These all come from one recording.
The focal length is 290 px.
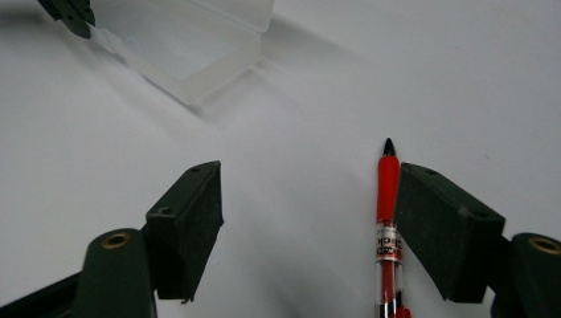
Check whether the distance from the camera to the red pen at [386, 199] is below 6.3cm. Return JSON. {"answer": false}
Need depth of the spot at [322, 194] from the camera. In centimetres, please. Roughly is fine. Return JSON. {"answer_cm": 16}
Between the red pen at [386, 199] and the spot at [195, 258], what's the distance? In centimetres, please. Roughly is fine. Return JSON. {"answer_cm": 10}
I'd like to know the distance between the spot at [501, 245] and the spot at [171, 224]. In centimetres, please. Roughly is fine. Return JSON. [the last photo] {"answer_cm": 8}
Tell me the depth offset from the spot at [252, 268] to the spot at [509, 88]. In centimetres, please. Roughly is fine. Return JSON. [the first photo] {"answer_cm": 6}
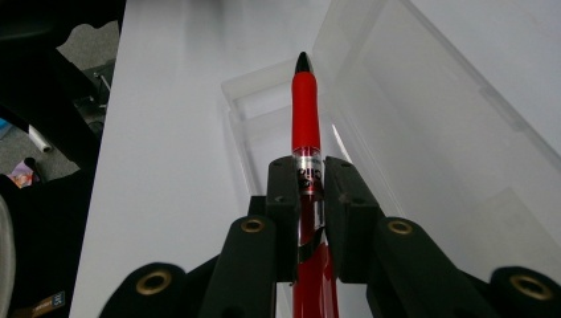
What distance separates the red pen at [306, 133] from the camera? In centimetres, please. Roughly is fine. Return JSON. {"answer_cm": 10}
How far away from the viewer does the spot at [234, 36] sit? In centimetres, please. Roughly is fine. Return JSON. {"answer_cm": 27}
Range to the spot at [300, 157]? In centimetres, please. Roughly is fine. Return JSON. {"answer_cm": 9}
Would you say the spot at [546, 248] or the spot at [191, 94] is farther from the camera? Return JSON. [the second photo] {"answer": "spot at [191, 94]"}
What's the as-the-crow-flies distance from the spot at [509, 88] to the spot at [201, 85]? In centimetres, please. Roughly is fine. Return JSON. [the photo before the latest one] {"answer_cm": 21}
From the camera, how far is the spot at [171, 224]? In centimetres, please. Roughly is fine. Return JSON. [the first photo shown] {"answer_cm": 7}
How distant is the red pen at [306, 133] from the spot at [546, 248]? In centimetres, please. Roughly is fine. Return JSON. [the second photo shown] {"answer_cm": 14}
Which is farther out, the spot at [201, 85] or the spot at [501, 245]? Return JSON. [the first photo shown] {"answer": "spot at [201, 85]"}
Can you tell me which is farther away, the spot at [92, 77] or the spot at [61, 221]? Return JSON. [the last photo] {"answer": "spot at [92, 77]"}
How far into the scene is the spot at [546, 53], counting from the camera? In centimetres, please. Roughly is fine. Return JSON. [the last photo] {"answer_cm": 21}
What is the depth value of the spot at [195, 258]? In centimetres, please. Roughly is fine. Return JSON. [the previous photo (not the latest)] {"answer_cm": 8}
